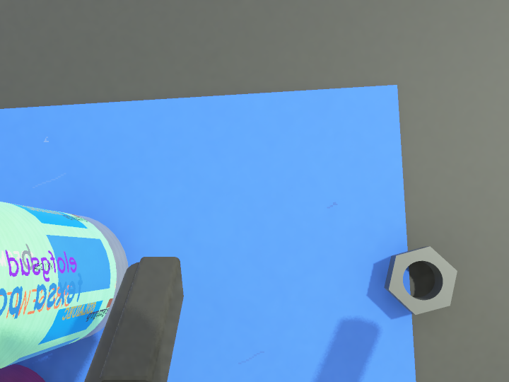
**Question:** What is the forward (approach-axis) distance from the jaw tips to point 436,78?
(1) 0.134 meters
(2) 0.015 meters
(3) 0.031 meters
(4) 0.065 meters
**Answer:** 1

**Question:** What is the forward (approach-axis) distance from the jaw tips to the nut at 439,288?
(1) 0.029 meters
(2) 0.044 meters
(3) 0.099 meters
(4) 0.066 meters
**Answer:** 4

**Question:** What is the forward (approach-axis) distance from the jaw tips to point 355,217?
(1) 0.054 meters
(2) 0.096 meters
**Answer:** 2

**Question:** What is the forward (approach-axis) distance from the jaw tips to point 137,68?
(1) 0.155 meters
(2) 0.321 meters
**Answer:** 1

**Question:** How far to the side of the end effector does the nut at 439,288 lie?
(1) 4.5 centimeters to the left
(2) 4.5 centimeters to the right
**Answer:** 2

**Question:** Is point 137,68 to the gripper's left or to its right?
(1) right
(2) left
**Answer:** 2

